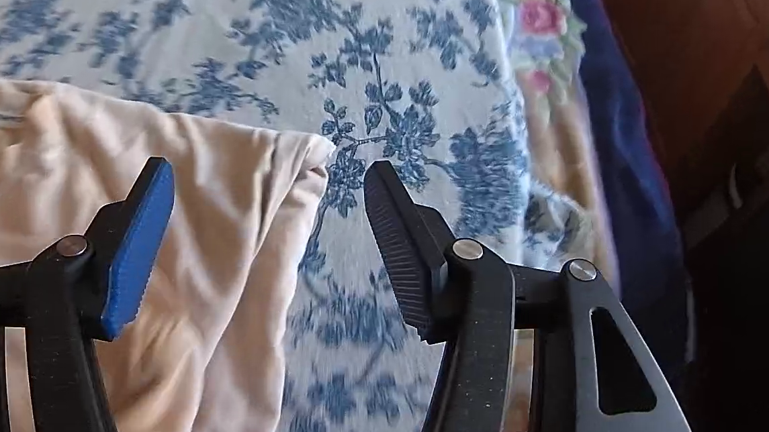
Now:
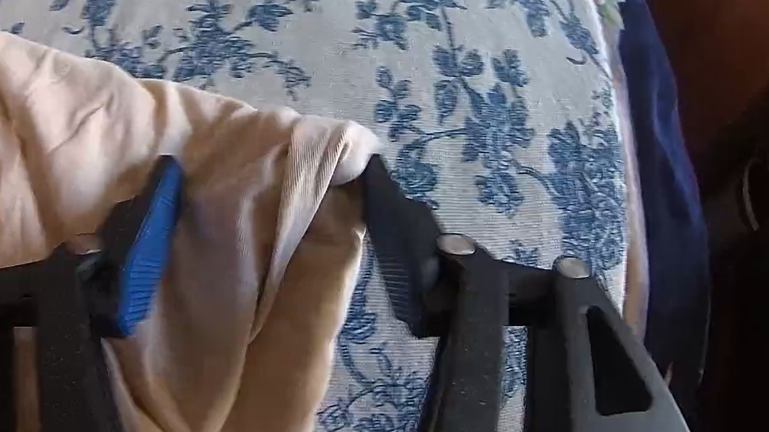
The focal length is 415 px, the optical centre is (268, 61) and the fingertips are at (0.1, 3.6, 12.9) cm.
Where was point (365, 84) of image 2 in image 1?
[316, 111]
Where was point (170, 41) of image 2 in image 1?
[183, 88]
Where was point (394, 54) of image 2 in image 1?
[337, 90]
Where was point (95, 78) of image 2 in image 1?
[135, 112]
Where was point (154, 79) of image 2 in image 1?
[175, 113]
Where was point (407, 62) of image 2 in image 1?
[346, 94]
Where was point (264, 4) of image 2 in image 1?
[246, 60]
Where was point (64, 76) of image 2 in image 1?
[113, 112]
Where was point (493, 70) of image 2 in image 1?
[409, 96]
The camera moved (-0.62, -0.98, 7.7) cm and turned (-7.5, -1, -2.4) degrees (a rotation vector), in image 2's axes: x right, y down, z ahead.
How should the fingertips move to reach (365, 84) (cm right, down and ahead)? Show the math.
Same point in image 1: (316, 111)
Lens distortion: small
With the camera's turn undone = (316, 111) rotated by (7.5, 1, 2.4) degrees = (322, 59)
Disparity in x = 322 - 365 = -43 px
Pixels from centre = 322 - 268 = 54 px
Depth = (focal length × move right - pixels from centre × move ahead) / disparity = (415 × (-0.62) - 54 × 7.7) / (-43) = (-257.3 - 415.8) / (-43) = -673.1 / (-43) = 15.7 cm
Right of the camera = (x - centre x) × depth / focal length = (365 - 268) × 15.7 / 415 = 3.7 cm
Down from the camera = (y - centre y) × depth / focal length = (84 - 61) × 15.7 / 415 = 0.9 cm
Offset = (right, down, depth) - fingertips = (3.7, 0.9, 15.7) - (0.1, 3.6, 12.9) = (3.6, -2.7, 2.8) cm
Would closing now pinch that exact spot? no
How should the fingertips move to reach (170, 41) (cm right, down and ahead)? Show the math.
Same point in image 1: (183, 88)
Lens distortion: small
With the camera's turn undone = (183, 88) rotated by (7.5, 1, 2.4) degrees = (191, 30)
Disparity in x = 191 - 170 = 21 px
Pixels from centre = 191 - 268 = -77 px
Depth = (focal length × move right - pixels from centre × move ahead) / disparity = (415 × (-0.62) - (-77) × 7.7) / 21 = (-257.3 - (-592.9)) / 21 = 335.6 / 21 = 16.0 cm
Right of the camera = (x - centre x) × depth / focal length = (170 - 268) × 16.0 / 415 = -3.8 cm
Down from the camera = (y - centre y) × depth / focal length = (41 - 61) × 16.0 / 415 = -0.8 cm
Offset = (right, down, depth) - fingertips = (-3.8, -0.8, 16.0) - (0.1, 3.6, 12.9) = (-3.9, -4.4, 3.1) cm
Would closing now pinch that exact spot? no
